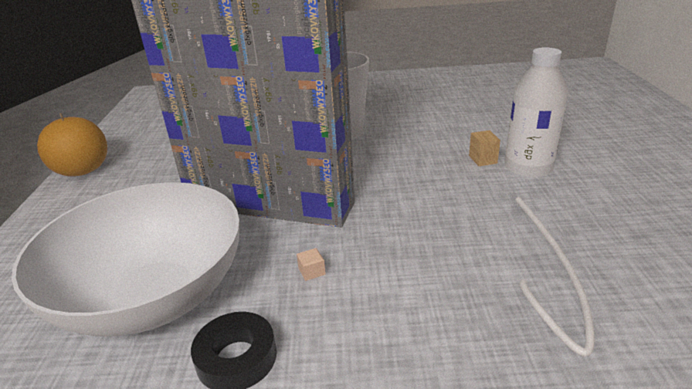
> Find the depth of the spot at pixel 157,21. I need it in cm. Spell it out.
Forty-seven centimetres.
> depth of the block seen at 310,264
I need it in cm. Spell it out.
Forty-six centimetres.
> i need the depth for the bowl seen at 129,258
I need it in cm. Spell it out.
Fifty centimetres.
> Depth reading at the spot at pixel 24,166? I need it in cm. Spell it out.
Two hundred twenty-nine centimetres.
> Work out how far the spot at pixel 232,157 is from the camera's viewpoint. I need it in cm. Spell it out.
Fifty-three centimetres.
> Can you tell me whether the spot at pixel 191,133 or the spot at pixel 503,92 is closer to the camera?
The spot at pixel 191,133.
